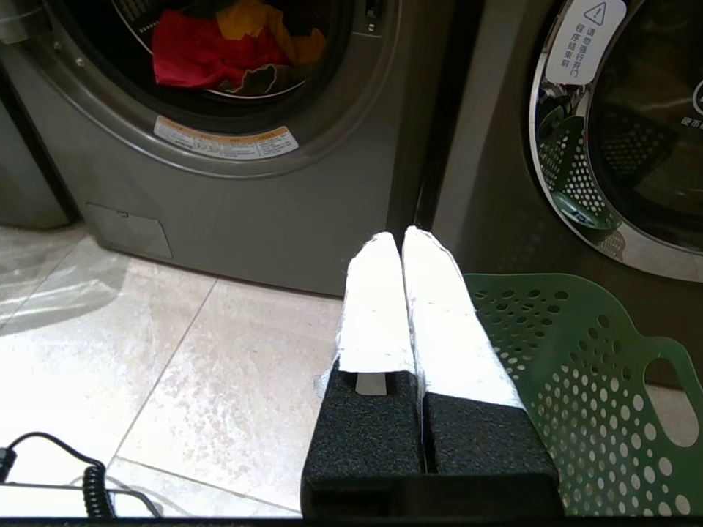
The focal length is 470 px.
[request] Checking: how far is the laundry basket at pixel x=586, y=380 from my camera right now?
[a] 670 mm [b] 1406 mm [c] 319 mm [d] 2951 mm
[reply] [a]
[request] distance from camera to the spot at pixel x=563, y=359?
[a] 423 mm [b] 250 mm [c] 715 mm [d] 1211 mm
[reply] [c]
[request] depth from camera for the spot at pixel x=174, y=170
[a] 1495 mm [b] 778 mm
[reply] [b]
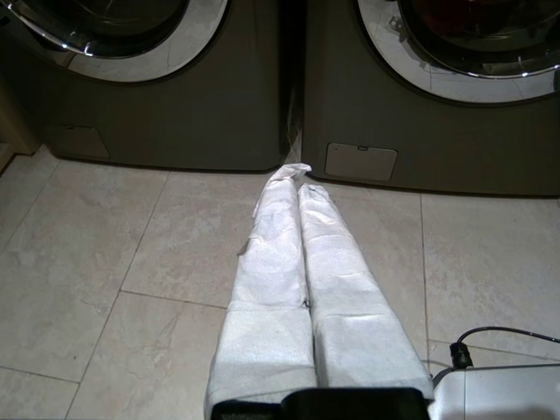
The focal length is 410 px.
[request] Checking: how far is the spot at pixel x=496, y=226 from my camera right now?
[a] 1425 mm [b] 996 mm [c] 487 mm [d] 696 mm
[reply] [b]
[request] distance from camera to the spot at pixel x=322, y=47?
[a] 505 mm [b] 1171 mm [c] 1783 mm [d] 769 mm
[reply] [d]
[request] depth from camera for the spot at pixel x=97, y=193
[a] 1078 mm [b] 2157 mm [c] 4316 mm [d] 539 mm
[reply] [a]
